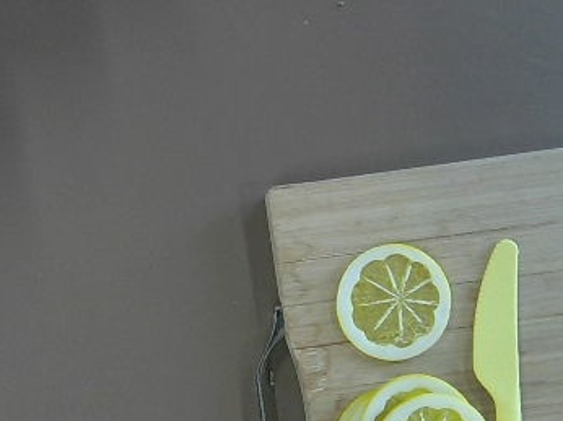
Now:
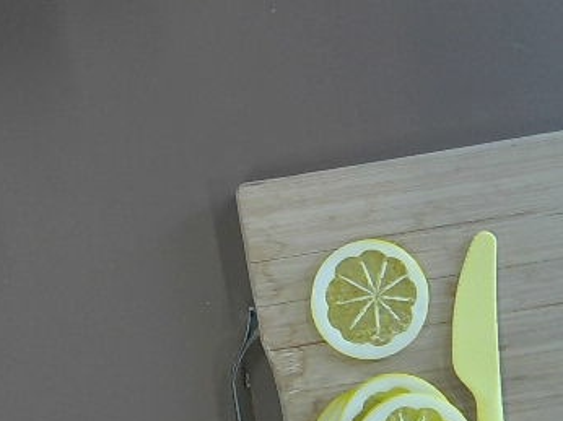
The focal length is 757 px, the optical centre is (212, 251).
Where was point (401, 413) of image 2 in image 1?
[422, 413]
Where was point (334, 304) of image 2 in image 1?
[359, 306]
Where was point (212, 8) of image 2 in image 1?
[246, 18]
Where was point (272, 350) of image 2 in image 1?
[297, 348]
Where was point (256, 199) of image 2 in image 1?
[285, 202]
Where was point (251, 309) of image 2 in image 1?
[277, 309]
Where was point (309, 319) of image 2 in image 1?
[335, 319]
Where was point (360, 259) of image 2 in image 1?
[385, 262]
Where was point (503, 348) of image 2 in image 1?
[522, 353]
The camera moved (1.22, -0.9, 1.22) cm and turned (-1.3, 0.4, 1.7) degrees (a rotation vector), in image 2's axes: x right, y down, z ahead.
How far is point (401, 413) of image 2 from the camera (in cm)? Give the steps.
In image 1: (422, 413)
Lens distortion: small
With the camera's turn undone = (422, 413) rotated by (1.3, -0.4, -1.7) degrees = (420, 389)
Disparity in y = 389 - 413 = -24 px
Pixels from centre = 389 - 251 = 138 px
Depth = (focal length * move down - pixels from centre * move ahead) / disparity = (757 * (-0.9) - 138 * 1.22) / (-24) = (-681.3 - 168.36) / (-24) = -849.66 / (-24) = 35.4 cm
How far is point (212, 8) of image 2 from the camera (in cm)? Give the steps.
In image 1: (246, 18)
Lens distortion: small
With the camera's turn undone = (246, 18) rotated by (1.3, -0.4, -1.7) degrees = (234, -2)
Disparity in x = 234 - 212 = 22 px
Pixels from centre = 234 - 212 = 22 px
Depth = (focal length * move right - pixels from centre * move ahead) / disparity = (757 * 1.22 - 22 * 1.22) / 22 = (923.54 - 26.84) / 22 = 896.7 / 22 = 40.8 cm
